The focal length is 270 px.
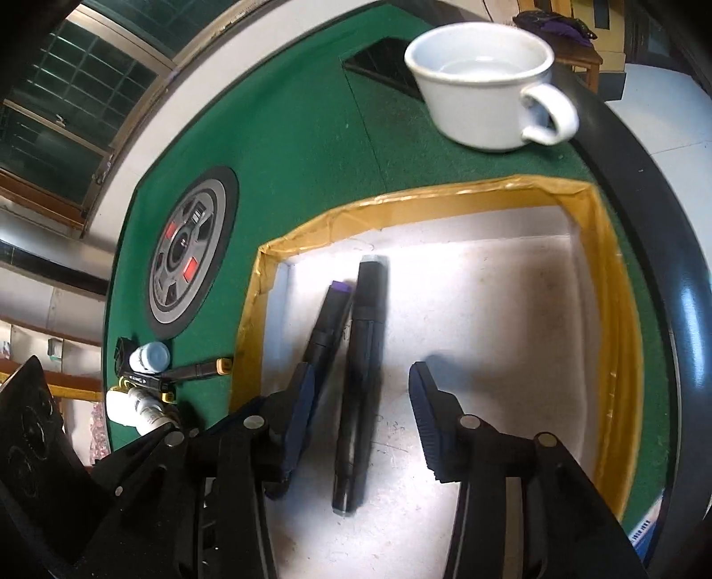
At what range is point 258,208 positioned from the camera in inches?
9.07

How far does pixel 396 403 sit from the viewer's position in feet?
0.435

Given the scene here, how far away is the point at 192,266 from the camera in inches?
10.44

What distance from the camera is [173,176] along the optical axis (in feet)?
1.313

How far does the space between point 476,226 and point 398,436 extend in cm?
11.1

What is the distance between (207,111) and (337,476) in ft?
2.250

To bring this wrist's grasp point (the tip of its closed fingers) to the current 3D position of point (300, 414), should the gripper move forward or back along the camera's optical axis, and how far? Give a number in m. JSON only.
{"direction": "back", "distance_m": 0.040}

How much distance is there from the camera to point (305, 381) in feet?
0.341

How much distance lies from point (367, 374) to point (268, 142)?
269 mm

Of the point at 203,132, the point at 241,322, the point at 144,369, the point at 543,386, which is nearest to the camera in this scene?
the point at 543,386

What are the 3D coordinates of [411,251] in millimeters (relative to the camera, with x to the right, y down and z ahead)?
(29, -27, 144)

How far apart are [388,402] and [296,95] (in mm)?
348

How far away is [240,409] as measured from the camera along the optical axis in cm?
12.7

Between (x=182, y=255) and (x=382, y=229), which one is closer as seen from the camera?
(x=382, y=229)

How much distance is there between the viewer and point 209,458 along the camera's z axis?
0.063 metres

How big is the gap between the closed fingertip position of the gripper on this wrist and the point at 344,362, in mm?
21

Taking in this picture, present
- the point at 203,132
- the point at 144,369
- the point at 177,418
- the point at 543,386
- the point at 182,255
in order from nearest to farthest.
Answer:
the point at 543,386, the point at 177,418, the point at 144,369, the point at 182,255, the point at 203,132

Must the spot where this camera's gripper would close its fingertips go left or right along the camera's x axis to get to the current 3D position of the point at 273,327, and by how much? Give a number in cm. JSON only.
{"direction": "left", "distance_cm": 5.6}

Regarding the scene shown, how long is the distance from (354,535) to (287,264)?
0.589 ft

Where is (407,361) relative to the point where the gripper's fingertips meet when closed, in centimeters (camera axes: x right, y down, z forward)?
(2.4, -0.6, 0.6)

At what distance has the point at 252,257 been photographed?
217mm

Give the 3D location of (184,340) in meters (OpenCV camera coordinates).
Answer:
(-0.180, 0.040, 0.243)

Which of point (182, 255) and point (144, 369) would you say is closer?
point (144, 369)

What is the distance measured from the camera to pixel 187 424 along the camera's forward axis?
21.7 cm

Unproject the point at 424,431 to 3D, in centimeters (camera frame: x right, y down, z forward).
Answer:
(2.3, 4.4, 8.3)

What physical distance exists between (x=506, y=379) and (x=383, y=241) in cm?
9.3

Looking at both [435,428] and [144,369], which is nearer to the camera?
[435,428]
